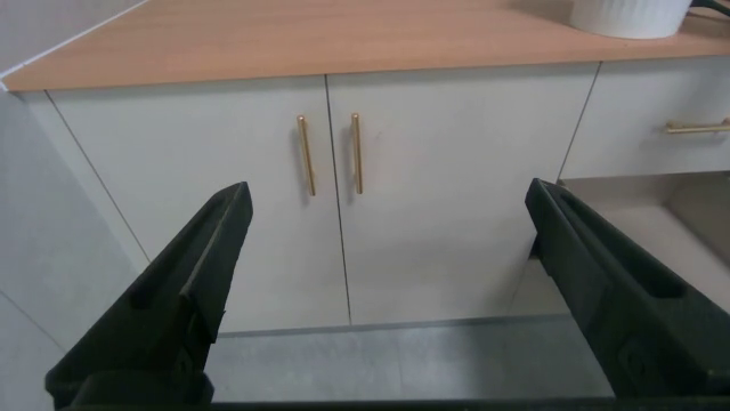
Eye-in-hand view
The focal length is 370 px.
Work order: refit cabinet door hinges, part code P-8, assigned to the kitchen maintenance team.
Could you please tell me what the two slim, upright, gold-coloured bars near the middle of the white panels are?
They are the handles of the cabinet doors.
Tell me the distance between the point at 476,95 and the cabinet doors seen at 457,206. Roughly is fine. Don't use digits.
Two hundred twenty-three millimetres
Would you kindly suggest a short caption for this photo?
White cabinet beneath a wooden countertop
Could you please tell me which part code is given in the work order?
The part code given in the work order is P-8.
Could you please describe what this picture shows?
A gripper's two dark fingers frame a white cabinet with gold-coloured handles, a wooden top with a white container on it, and an open space or drawer at the right.
